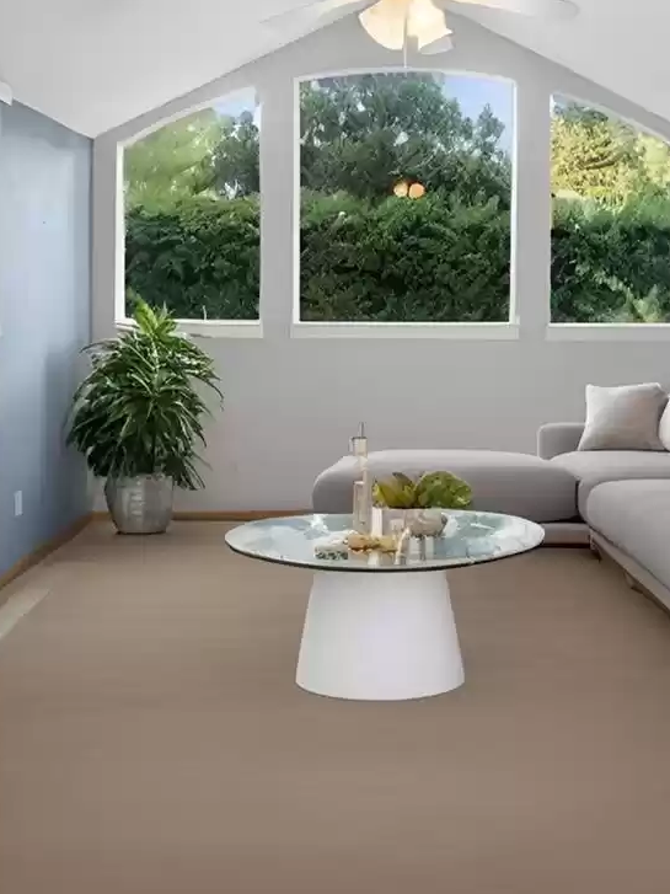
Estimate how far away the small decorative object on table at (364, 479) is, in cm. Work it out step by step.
Edge pixels: (363, 423), (364, 534)
Actual size ≈ 36.1 cm
Size in pixels = √((364 - 363)² + (534 - 423)²) = 111 px
Focal length ≈ 1320 px
Distance from the camera = focal length × actual size / size in pixels = 1320 × 36.1 / 111 = 429.3 cm
